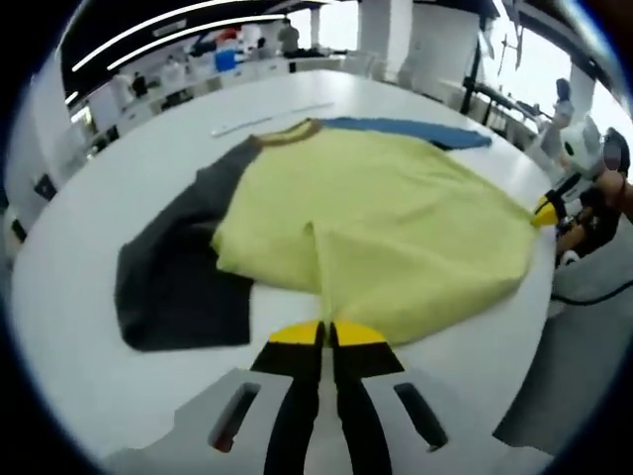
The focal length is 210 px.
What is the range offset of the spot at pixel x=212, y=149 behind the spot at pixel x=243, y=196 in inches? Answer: 3.4 inches.
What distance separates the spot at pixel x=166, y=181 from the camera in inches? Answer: It's 10.0 inches away.
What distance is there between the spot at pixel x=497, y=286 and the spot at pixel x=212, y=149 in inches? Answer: It comes to 17.1 inches.
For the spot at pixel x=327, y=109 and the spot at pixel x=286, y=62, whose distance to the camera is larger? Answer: That's the spot at pixel x=286, y=62.
